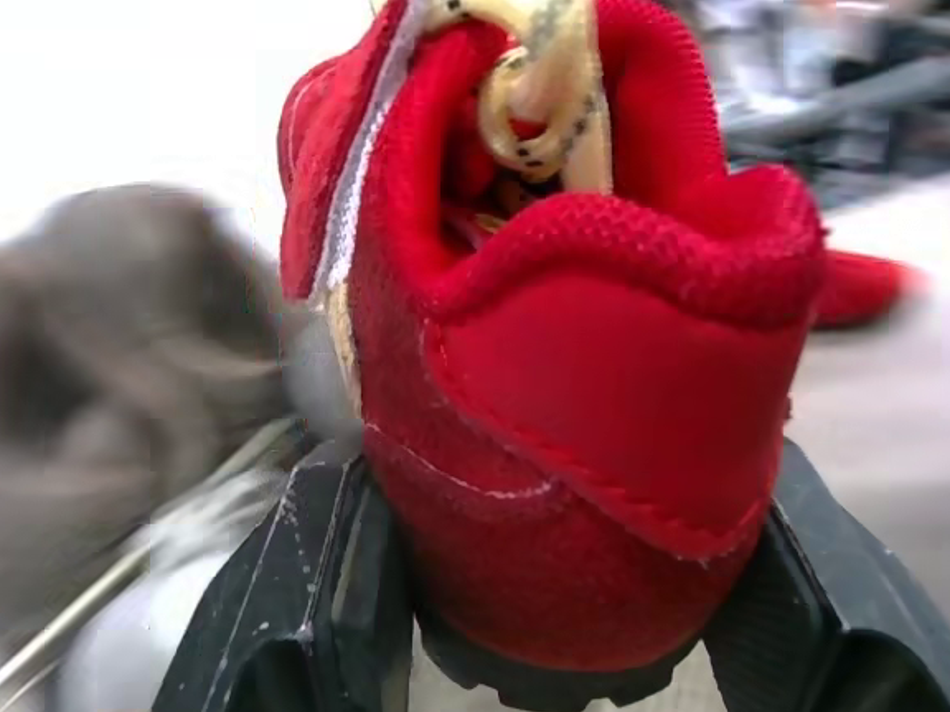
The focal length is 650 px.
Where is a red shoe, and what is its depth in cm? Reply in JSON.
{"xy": [574, 379], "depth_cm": 5.2}
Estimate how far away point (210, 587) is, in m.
0.061
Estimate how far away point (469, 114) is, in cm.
6.1
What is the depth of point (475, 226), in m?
0.062
